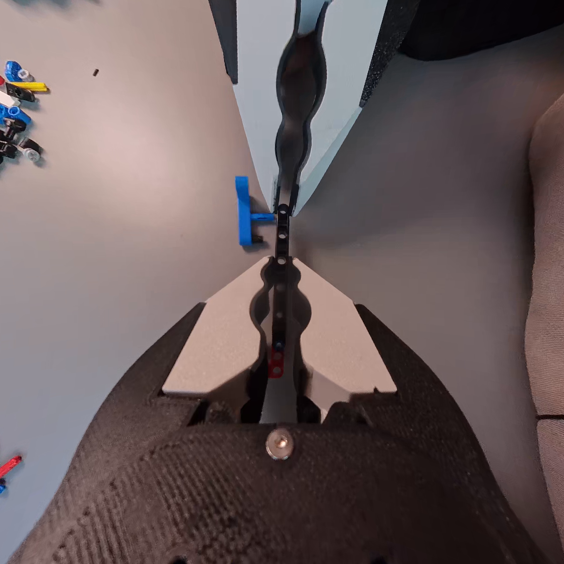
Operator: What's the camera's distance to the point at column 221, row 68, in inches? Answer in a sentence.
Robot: In camera coordinates, the point at column 221, row 68 has a depth of 7.2 inches.
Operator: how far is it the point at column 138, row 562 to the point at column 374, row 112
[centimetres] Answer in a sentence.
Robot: In the real scene, the point at column 138, row 562 and the point at column 374, row 112 are separated by 24.4 centimetres, point to point.
